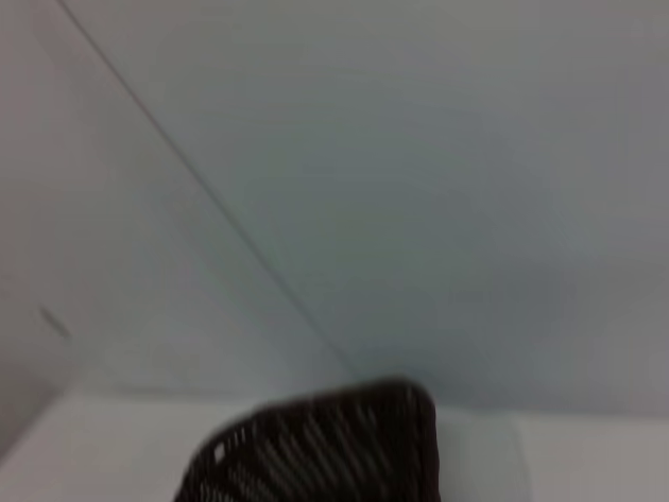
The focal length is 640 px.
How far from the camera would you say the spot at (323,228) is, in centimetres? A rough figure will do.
The depth is 44 centimetres.

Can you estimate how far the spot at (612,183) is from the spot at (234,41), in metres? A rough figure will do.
Roughly 0.22 metres.

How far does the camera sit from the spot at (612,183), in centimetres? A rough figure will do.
I'd say 34 centimetres.

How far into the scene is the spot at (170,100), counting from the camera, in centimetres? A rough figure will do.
That's 42 centimetres.

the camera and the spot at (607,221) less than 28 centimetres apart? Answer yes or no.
no

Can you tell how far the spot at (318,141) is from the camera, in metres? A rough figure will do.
Roughly 0.39 metres from the viewpoint.

